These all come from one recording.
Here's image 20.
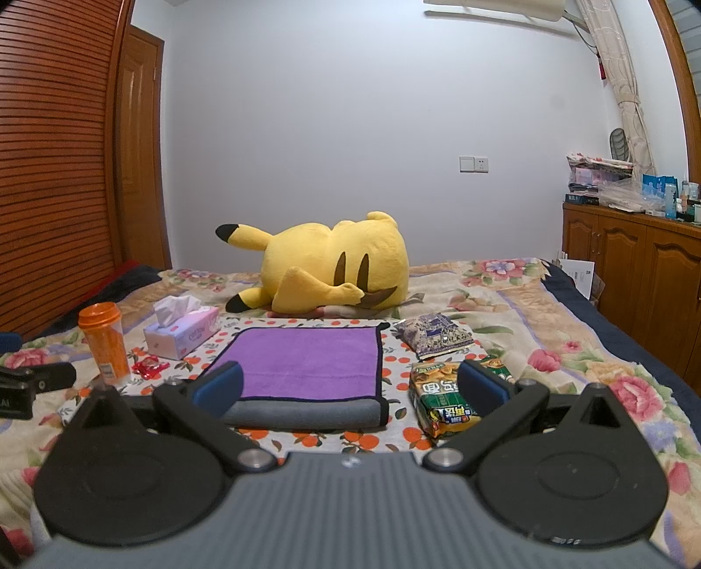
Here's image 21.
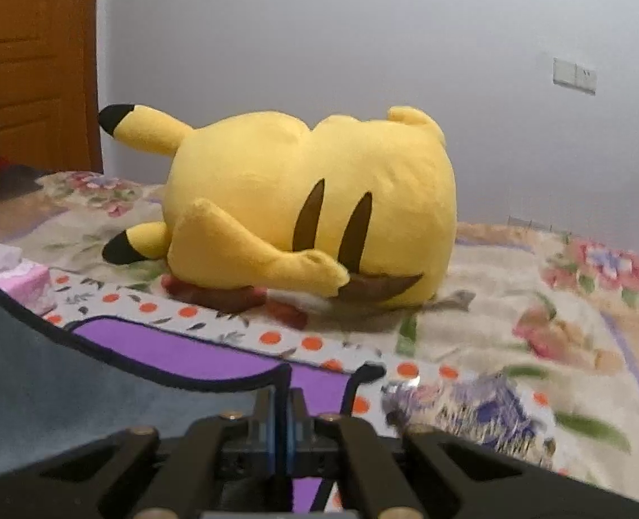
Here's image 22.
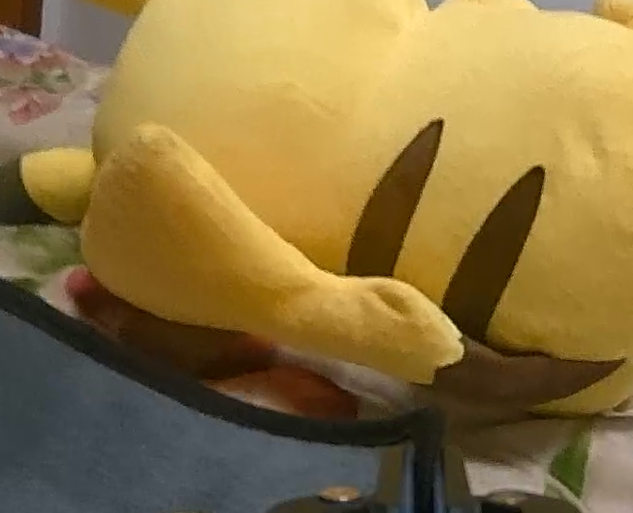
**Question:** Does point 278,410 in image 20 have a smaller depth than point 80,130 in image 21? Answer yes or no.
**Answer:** Yes.

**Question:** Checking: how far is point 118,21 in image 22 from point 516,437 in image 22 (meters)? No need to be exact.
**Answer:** 1.6 m.

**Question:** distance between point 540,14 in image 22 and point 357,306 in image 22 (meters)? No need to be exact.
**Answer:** 0.2 m.

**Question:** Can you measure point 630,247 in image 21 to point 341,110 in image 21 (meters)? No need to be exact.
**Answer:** 1.3 m.

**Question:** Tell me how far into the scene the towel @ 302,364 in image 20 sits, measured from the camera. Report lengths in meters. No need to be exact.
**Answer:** 0.5 m.

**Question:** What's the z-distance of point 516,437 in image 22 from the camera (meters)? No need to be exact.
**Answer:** 0.4 m.

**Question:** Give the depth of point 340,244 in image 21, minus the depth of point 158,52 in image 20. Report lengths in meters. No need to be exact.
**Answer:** -1.0 m.

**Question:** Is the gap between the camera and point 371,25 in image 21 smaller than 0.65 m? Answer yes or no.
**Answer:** No.

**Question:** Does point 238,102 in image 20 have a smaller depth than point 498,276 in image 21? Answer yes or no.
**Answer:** No.

